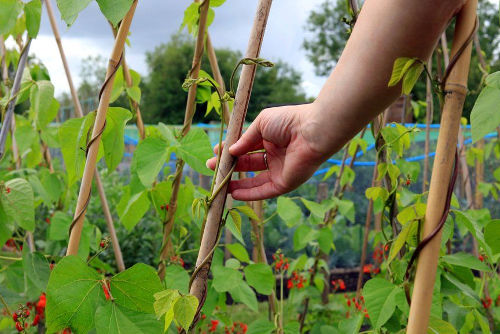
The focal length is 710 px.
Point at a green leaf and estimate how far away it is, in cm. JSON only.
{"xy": [76, 145], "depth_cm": 104.9}
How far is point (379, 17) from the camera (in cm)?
76.0
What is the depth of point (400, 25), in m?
0.751
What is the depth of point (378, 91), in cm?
79.4
